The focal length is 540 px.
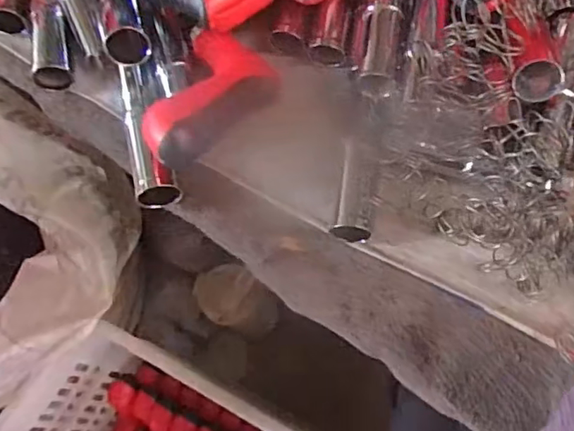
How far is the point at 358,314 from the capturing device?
34.6 cm

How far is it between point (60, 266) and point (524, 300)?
20.07 inches

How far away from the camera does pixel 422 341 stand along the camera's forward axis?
1.075ft

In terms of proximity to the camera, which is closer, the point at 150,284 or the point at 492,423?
the point at 492,423

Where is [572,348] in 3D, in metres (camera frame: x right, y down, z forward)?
(0.170, 0.079, 0.301)

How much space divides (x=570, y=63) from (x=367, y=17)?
144mm

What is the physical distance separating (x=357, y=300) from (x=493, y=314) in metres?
0.09

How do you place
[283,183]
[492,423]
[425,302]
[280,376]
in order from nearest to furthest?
[492,423] → [425,302] → [283,183] → [280,376]

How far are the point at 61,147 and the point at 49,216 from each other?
0.07 metres

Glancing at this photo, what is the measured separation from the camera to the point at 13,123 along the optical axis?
601 millimetres

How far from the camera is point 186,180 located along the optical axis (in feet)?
1.30

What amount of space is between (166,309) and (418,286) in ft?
2.23

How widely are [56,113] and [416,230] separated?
30.4 cm

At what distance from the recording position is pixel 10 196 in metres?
0.63

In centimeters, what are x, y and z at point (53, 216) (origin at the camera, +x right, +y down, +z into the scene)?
(-23.7, 0.0, 62.0)

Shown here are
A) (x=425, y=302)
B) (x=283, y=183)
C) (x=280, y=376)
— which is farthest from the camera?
(x=280, y=376)

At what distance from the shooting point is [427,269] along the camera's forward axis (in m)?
0.35

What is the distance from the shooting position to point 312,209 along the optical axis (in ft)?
1.34

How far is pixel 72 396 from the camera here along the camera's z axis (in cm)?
77.4

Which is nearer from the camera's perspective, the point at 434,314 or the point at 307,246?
the point at 434,314

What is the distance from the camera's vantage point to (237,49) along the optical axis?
0.42 meters

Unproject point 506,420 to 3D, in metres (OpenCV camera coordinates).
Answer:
(0.128, 0.120, 0.302)

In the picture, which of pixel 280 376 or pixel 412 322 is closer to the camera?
pixel 412 322
